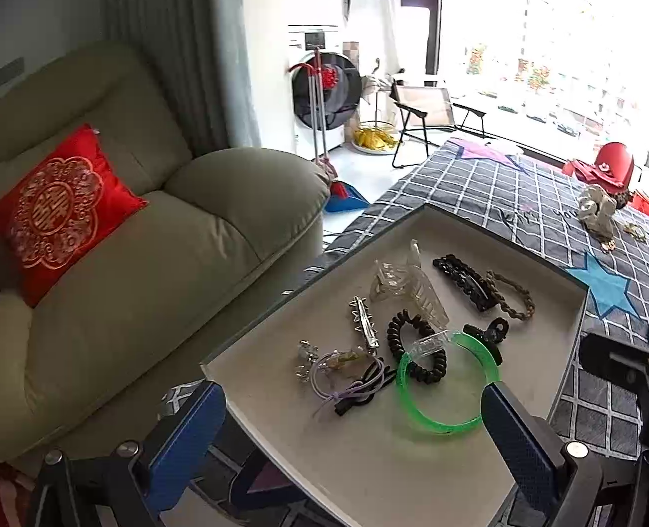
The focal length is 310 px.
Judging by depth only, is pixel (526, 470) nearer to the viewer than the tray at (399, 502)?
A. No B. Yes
B. Yes
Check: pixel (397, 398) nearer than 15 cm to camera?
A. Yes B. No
B. No
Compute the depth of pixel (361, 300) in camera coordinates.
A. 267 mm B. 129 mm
A. 267 mm
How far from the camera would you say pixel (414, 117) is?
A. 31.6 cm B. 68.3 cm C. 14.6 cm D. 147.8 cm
D. 147.8 cm
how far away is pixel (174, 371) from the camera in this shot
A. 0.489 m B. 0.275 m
A. 0.489 m
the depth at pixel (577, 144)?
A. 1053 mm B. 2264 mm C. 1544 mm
C. 1544 mm
